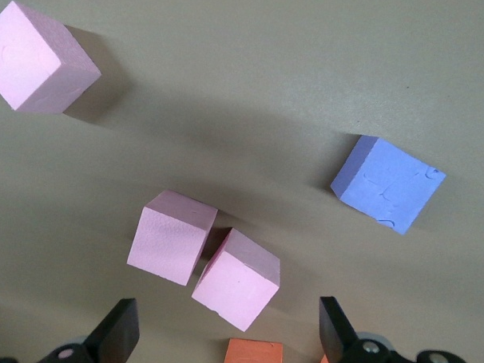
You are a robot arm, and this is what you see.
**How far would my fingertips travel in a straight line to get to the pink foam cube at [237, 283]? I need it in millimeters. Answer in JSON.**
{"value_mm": 119}

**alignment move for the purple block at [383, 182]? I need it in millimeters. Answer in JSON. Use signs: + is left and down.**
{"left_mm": -120, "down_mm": -55}

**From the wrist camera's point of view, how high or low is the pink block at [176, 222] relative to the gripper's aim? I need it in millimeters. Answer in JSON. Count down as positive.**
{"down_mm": -19}

